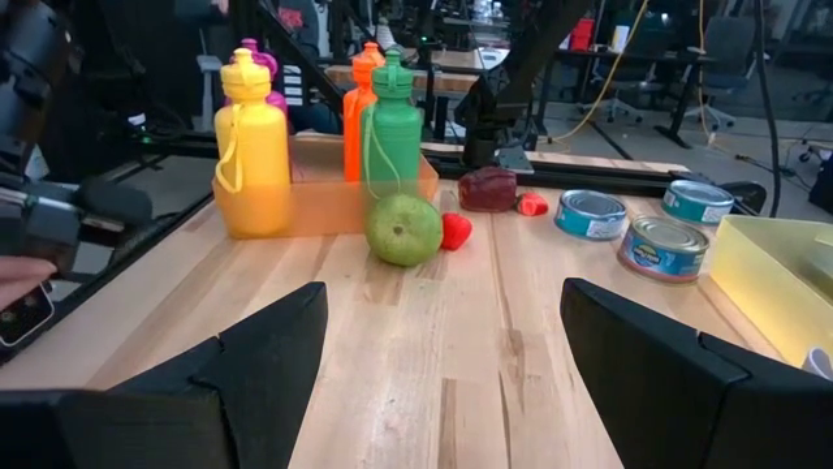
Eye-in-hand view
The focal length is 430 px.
The distance from the camera to the green pear is forty-one centimetres.
A gripper closing on the green pear needs an opening of about eight centimetres.
The distance of the red strawberry located at (456, 222) from the green pear located at (404, 223) is about nine centimetres.
